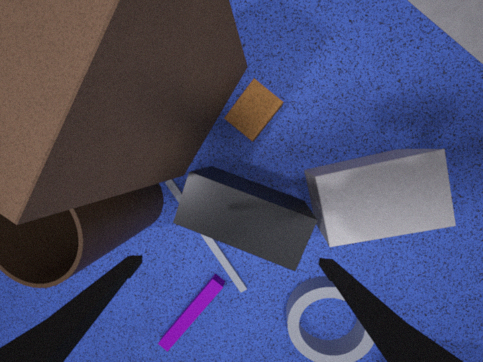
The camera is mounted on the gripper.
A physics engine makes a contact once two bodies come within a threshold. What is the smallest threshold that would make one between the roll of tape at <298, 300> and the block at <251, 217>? ~6 cm
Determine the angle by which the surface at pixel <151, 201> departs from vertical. ~1°
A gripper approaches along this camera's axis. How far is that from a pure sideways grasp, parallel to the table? ~80°
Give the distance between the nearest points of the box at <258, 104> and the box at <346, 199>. ~7 cm
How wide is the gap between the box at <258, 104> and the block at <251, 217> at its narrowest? ~5 cm
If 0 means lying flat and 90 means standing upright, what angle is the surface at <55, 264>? ~90°
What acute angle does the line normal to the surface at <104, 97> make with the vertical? ~90°
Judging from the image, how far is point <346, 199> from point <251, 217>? ~9 cm
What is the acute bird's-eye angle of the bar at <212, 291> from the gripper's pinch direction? ~54°
